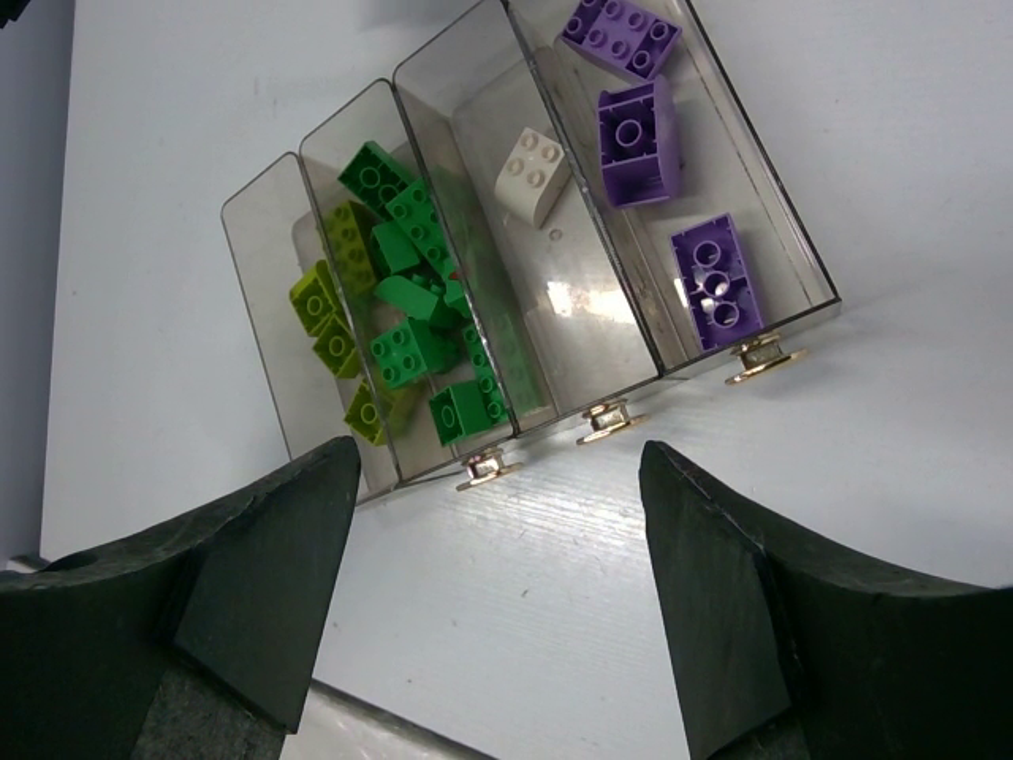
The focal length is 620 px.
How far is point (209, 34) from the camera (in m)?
0.520
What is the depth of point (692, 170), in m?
0.335
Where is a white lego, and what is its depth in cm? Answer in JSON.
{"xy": [532, 181], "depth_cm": 35.7}
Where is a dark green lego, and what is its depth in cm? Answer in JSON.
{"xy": [374, 174], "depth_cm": 40.9}
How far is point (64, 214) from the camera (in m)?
0.624
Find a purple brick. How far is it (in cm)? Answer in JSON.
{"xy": [708, 249], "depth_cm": 31.6}
